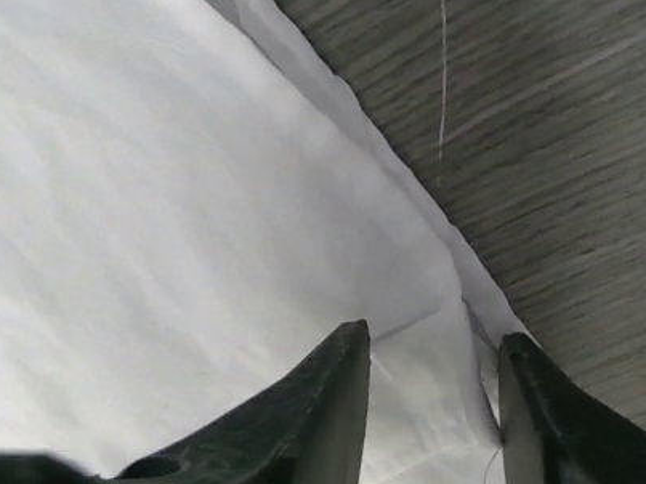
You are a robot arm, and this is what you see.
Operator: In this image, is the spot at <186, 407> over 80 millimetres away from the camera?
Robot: Yes
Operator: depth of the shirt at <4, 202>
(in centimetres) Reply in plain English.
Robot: The depth of the shirt at <4, 202> is 17.6 centimetres.
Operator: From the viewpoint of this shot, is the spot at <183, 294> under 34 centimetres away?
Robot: Yes
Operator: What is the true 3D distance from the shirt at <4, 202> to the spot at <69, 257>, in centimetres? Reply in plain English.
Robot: In the real scene, the shirt at <4, 202> and the spot at <69, 257> are separated by 1.9 centimetres, point to point.
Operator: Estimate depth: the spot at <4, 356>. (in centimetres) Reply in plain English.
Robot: The spot at <4, 356> lies at roughly 19.1 centimetres from the camera.
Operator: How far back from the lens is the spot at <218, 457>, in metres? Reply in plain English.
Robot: The camera sees the spot at <218, 457> at a depth of 0.082 metres.
